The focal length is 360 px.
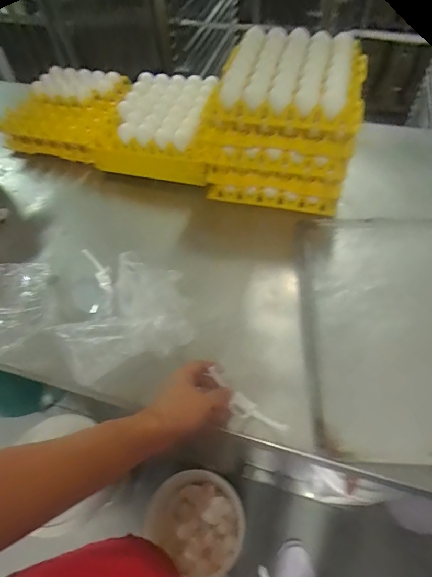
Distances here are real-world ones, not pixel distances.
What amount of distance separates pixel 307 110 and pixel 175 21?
894 mm

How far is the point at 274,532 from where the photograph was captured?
1.20 m

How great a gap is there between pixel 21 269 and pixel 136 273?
238mm

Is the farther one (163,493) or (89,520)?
(163,493)

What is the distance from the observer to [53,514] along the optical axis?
0.40 meters

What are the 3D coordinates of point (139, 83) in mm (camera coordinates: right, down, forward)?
(-202, -540, 962)

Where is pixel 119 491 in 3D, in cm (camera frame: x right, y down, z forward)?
(-27.2, 57.3, 102.9)

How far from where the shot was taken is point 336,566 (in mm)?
1101

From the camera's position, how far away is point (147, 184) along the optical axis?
925mm

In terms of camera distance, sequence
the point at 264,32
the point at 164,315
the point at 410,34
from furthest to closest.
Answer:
the point at 410,34 → the point at 264,32 → the point at 164,315

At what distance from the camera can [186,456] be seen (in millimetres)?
1080

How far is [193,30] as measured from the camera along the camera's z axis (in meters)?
1.29

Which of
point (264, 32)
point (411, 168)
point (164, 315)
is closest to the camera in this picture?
point (164, 315)

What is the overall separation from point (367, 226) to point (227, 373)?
1.402ft

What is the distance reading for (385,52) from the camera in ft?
7.59

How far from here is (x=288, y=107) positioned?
0.65 meters

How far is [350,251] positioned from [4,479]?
0.66 m

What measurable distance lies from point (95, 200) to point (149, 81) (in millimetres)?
356

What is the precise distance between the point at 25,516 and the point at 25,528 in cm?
1.4

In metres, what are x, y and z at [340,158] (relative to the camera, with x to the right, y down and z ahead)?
(0.246, -0.257, 0.723)

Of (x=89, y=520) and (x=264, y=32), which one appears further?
(x=89, y=520)

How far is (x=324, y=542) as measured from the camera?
114.5cm

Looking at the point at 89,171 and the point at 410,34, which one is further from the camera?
the point at 410,34
